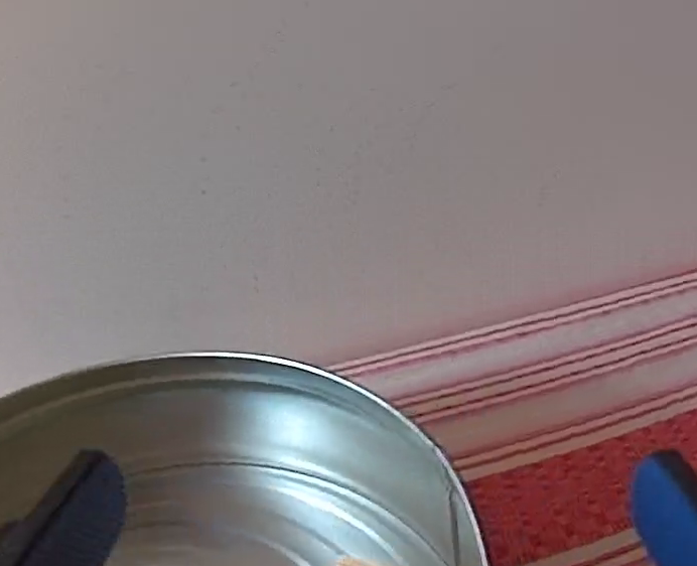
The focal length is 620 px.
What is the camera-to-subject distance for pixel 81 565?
8.8 cm

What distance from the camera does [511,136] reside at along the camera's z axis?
32.1 centimetres

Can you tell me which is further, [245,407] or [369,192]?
[369,192]

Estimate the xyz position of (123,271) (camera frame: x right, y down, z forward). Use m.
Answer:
(-0.124, -0.006, 0.326)

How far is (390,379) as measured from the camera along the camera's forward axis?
338mm

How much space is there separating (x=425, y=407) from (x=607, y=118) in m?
0.192

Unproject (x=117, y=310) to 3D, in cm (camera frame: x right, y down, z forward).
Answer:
(-13.2, 1.6, 33.6)

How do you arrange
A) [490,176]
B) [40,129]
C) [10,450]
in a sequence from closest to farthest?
[10,450] → [40,129] → [490,176]

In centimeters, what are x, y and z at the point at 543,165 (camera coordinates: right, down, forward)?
(10.9, -6.6, 33.1)

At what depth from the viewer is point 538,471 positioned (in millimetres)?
247

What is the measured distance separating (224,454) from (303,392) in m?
0.054

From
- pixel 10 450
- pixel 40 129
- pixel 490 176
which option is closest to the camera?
pixel 10 450

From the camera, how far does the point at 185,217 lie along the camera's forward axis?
318 mm

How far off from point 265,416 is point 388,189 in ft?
0.459

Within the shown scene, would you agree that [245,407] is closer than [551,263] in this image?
Yes

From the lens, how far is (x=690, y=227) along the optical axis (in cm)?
36.0

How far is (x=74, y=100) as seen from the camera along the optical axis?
28.3 centimetres

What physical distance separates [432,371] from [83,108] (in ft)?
0.765

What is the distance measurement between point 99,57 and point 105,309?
0.140m

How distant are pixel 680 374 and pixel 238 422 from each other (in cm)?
21.7

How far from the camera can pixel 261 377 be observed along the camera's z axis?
0.816ft

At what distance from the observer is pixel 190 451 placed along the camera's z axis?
263 mm

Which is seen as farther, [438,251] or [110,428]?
[438,251]
